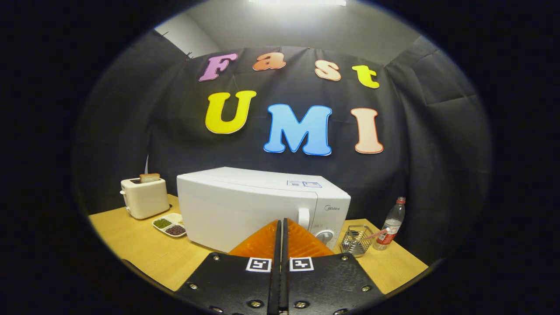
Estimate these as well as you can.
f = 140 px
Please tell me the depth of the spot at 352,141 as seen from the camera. 65.2 centimetres
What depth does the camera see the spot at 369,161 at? 61.5 centimetres
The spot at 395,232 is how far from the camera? 28.0 centimetres
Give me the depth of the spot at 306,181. 37.9 centimetres
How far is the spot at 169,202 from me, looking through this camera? 54.5 centimetres
